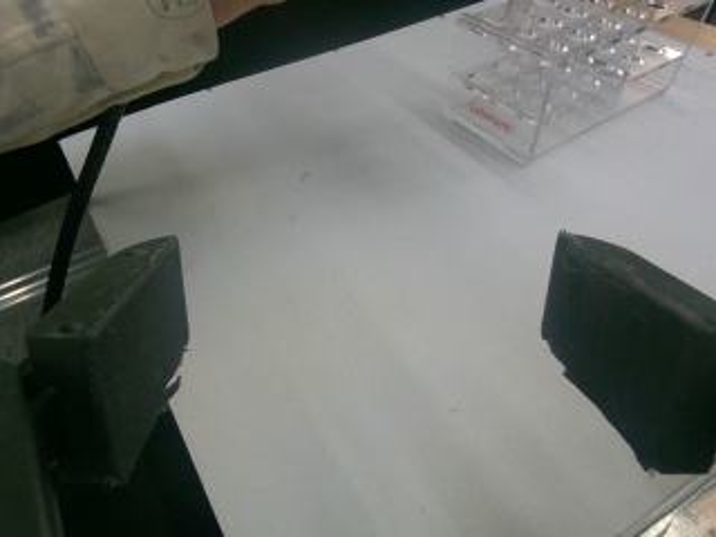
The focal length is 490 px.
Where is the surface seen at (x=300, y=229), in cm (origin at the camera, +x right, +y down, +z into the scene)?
(-3.5, -2.3, 29.0)

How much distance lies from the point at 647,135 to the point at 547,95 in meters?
0.107

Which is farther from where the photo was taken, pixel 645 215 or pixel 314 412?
pixel 645 215

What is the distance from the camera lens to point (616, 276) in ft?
0.277

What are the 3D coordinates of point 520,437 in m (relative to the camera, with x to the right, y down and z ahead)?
(0.067, 0.071, 0.207)

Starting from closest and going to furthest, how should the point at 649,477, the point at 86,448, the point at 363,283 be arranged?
the point at 86,448 < the point at 649,477 < the point at 363,283

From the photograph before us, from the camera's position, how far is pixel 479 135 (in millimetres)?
344

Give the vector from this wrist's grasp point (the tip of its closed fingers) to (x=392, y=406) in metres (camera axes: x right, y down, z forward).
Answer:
(0.013, 0.054, 0.103)

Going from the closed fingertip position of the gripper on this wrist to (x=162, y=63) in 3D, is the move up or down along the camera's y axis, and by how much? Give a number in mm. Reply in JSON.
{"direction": "up", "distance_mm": 110}

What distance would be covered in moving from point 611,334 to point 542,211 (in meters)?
0.226

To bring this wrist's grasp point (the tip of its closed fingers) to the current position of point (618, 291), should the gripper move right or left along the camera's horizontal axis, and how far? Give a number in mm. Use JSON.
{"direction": "right", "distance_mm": 41}

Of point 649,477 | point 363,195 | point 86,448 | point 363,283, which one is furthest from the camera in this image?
point 363,195

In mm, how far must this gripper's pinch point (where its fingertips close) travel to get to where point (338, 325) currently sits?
134

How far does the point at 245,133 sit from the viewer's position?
0.359m

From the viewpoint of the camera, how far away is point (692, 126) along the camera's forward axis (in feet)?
1.151

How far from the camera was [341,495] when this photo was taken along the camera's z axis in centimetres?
19.1

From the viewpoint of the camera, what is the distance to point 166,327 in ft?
0.287

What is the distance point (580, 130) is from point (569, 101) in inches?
0.96

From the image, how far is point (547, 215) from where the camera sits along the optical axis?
29.4 cm

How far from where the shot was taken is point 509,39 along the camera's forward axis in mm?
295

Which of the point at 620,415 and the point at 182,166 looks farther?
the point at 182,166

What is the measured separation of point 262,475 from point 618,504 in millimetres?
137

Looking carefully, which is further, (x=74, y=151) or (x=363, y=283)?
(x=74, y=151)

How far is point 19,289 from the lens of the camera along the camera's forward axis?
3.677 ft

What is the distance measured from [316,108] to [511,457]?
0.936 feet

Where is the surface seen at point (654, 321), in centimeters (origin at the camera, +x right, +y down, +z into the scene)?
(4.5, 0.8, 7.7)

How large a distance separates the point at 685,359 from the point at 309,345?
181 mm
